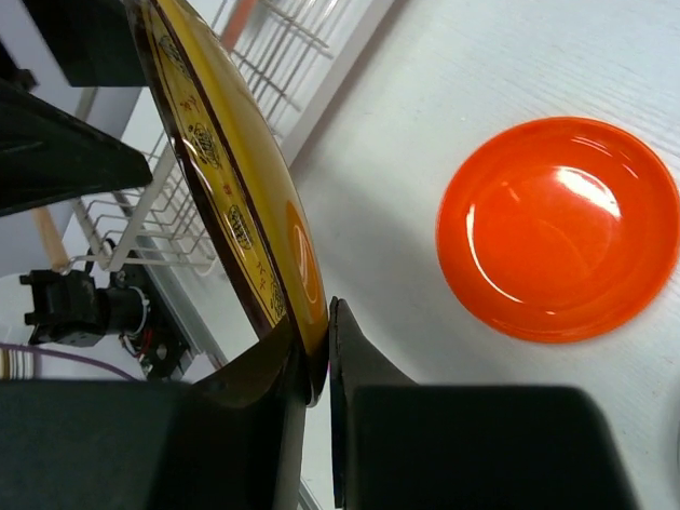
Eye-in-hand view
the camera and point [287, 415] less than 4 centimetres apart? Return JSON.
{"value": false}
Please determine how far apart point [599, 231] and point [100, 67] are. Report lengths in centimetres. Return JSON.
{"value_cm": 31.4}
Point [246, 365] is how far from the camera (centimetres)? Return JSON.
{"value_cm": 8.6}
